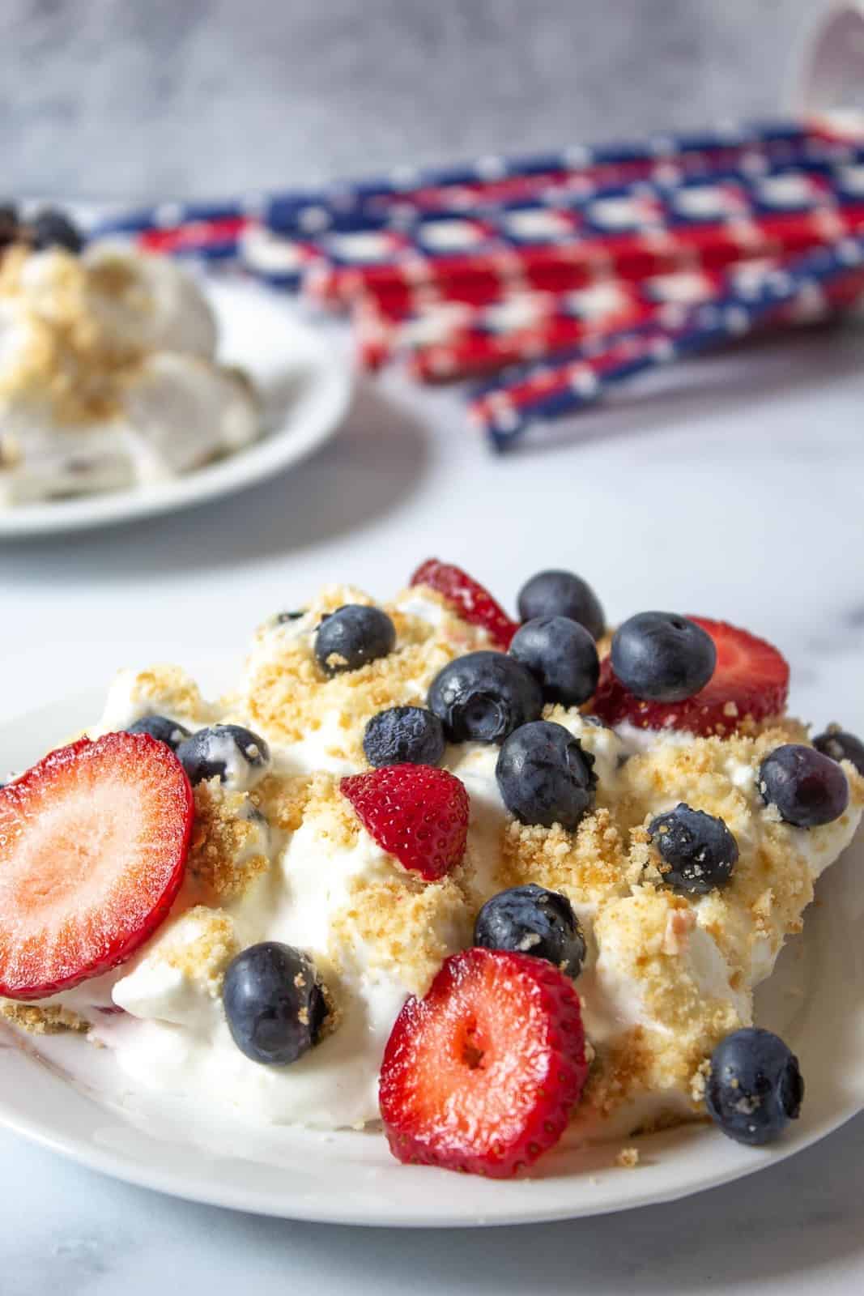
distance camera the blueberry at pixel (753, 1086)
Roughly 28.3 centimetres.
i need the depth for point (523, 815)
Roughly 31.2 centimetres.
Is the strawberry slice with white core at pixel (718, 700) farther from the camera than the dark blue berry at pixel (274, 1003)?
Yep.
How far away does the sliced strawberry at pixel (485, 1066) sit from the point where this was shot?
Roughly 28.4 centimetres.
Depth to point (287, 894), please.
Roughly 31.0 centimetres.
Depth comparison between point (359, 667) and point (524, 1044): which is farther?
Point (359, 667).
